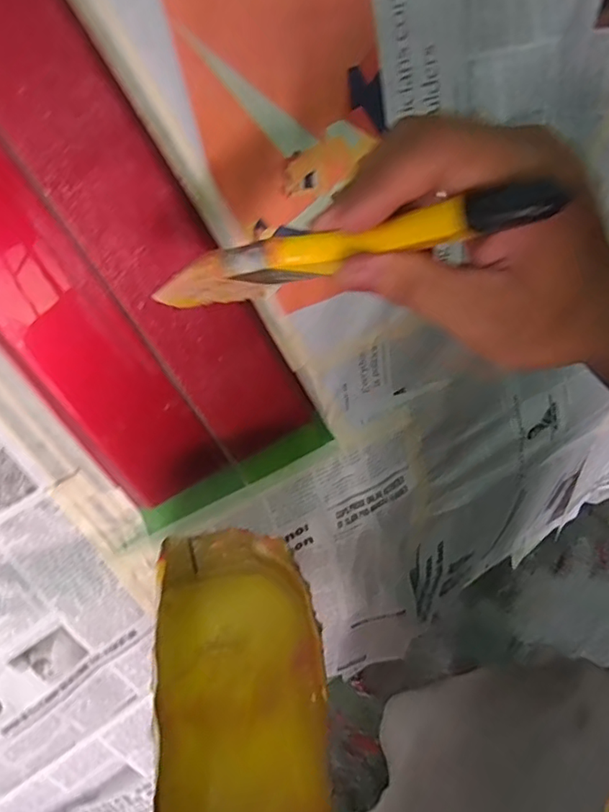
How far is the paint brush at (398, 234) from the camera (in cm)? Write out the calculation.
Opposite edges: (152, 298), (561, 186)
Real size parallel to the image plane ≈ 17.0 cm
Size in pixels = √((561 - 152)² + (298 - 186)²) = 424 px
Focal length ≈ 540 px
Depth = focal length × real size / size in pixels = 540 × 17.0 / 424 = 21.7 cm
